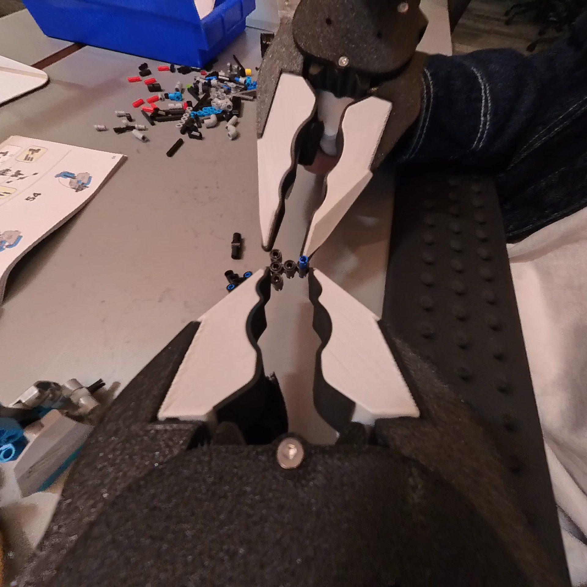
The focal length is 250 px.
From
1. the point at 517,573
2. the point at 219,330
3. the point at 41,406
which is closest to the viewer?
the point at 517,573

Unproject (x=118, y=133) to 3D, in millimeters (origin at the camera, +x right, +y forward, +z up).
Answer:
(-202, 284, 185)

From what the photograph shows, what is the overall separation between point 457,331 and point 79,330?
266mm

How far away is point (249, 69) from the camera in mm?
367

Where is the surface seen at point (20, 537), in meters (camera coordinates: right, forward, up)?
(-0.136, 0.123, -0.122)

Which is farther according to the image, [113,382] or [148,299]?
[148,299]

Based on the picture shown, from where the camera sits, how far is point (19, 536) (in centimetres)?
12.3

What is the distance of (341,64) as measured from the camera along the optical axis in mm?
139

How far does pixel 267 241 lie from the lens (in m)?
0.15

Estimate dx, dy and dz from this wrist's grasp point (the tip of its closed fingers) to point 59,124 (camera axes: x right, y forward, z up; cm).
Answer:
(-27.0, 13.1, 18.0)

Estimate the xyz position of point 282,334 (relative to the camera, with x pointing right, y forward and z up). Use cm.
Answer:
(-0.8, 18.4, -3.1)

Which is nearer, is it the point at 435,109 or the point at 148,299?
the point at 148,299

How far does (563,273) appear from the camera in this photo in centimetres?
19.2

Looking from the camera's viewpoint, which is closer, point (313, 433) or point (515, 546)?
point (515, 546)

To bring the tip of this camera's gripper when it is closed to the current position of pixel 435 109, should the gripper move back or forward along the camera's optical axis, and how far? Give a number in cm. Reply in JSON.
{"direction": "forward", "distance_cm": 6.8}

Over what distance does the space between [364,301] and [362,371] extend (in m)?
0.13

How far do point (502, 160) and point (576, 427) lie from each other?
242 mm

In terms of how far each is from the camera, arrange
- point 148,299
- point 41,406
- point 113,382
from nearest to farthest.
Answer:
point 41,406 → point 113,382 → point 148,299

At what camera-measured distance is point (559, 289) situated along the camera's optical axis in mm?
192

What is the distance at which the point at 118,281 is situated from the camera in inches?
7.67

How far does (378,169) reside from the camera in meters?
0.29

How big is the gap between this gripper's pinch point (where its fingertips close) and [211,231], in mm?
114

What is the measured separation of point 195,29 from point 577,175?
0.46m

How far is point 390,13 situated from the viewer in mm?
138

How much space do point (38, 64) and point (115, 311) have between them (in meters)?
0.44

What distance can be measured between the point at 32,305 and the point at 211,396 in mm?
205

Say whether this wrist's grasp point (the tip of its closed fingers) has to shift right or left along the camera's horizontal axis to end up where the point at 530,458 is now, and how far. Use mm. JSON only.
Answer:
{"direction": "right", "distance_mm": 132}
